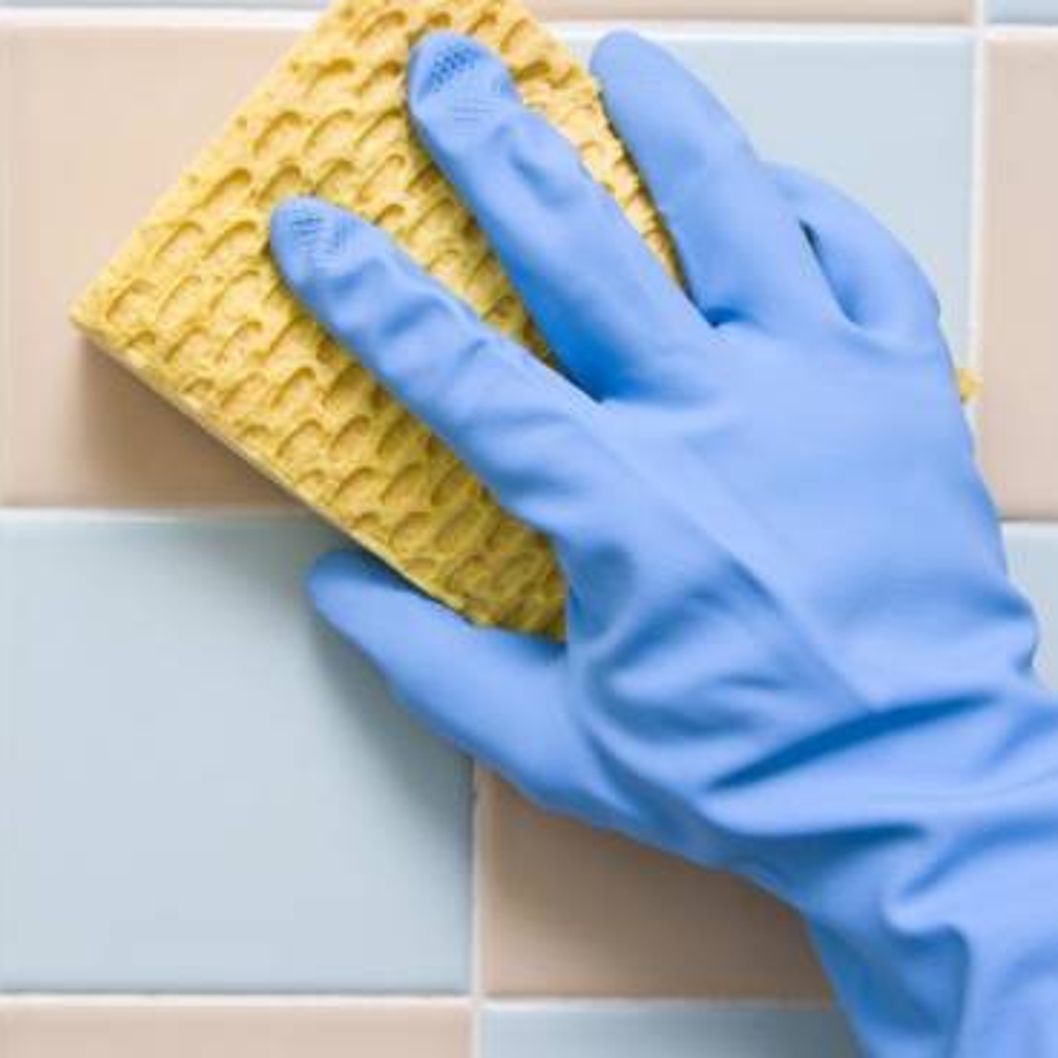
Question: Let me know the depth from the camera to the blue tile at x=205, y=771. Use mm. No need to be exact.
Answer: Roughly 570 millimeters.

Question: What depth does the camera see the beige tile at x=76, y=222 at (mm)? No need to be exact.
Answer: Estimated at 563 millimeters.

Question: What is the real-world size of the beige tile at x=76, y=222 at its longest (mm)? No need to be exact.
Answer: About 97 millimeters, I think.

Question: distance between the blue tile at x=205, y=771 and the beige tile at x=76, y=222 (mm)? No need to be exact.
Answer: 115 millimeters

